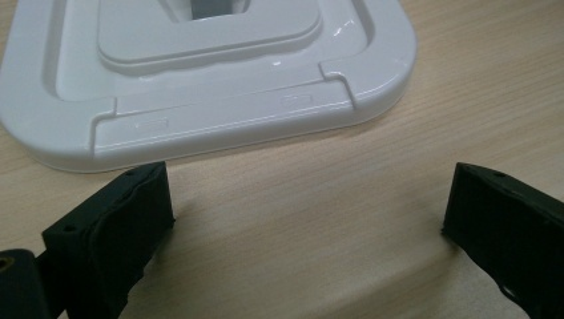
Distance of the surface at (113, 291) from camera < 2 inches? Return a boolean.
false
Compare the surface at (417, 120) with the surface at (156, 172): which one is closer to the camera?
Should be the surface at (156, 172).
Work out how far the surface at (466, 185) is from the camera's viewpoint.
Roughly 2.9 inches.
How far off is the surface at (212, 36) from whoever took this picture?
Depth: 4.8 inches.
